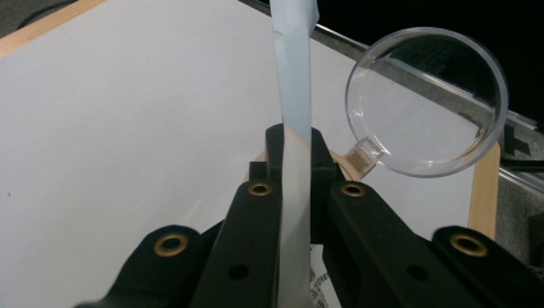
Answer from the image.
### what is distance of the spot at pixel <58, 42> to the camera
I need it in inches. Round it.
Approx. 12 inches

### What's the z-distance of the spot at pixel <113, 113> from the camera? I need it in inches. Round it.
Approx. 11 inches

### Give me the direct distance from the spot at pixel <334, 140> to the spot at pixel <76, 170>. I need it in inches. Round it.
Approx. 10 inches

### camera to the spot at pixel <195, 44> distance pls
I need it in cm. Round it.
Approx. 35 centimeters

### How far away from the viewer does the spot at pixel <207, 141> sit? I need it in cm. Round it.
Approx. 28 centimeters

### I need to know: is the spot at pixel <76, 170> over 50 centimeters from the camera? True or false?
False

